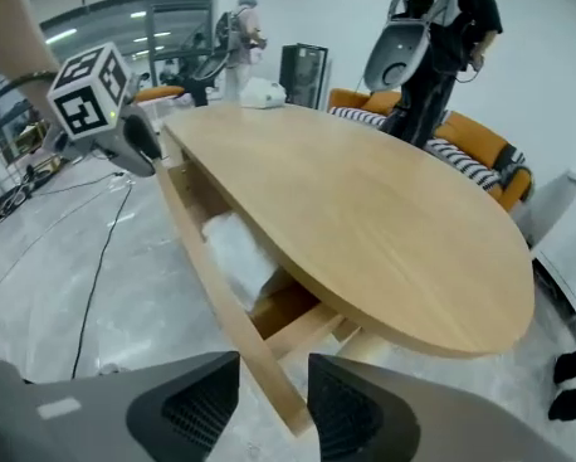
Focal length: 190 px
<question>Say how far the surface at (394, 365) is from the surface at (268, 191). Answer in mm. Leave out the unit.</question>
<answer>570</answer>
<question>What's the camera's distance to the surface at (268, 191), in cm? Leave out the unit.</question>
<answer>17.6</answer>
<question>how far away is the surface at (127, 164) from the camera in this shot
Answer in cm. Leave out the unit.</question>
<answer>22.7</answer>
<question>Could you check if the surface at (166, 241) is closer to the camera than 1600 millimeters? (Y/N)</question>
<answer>Y.</answer>
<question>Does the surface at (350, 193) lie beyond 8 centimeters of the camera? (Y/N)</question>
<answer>Y.</answer>
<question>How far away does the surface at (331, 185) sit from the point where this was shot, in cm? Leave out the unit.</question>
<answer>19.6</answer>
